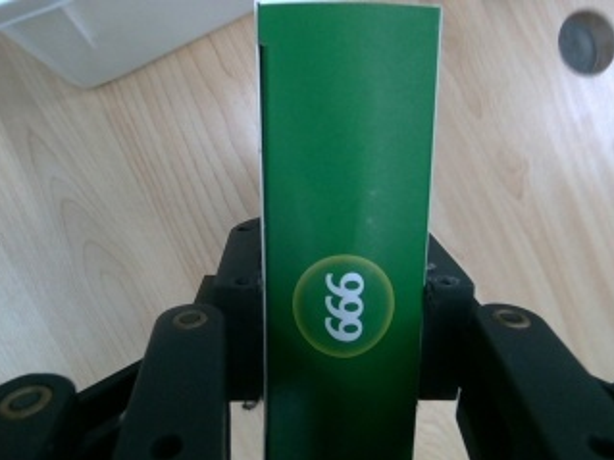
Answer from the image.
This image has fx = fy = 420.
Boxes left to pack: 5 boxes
What's the z-distance of point 39,283 from the camera? 0.254 metres
depth from camera for the carton @ 347,231 0.072 metres
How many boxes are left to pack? There are 5 boxes left to pack.
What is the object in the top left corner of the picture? A whitish plastic bin
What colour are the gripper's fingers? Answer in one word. Black
Which has the larger distance to the camera, the spot @ 586,41 or the bin @ 91,33? the spot @ 586,41
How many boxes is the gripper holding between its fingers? The gripper is holding one box.
From the camera, how far is point 466,160? 0.305 metres
